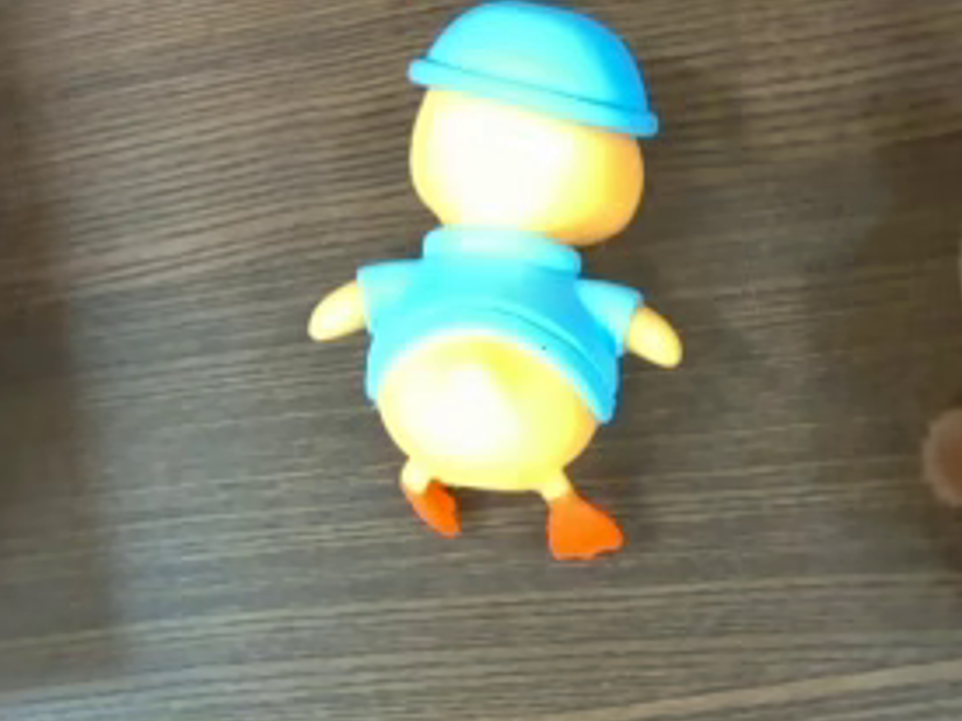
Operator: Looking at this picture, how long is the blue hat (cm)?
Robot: close to 4.3 centimeters
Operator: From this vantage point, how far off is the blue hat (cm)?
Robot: The depth is 22.9 centimeters.
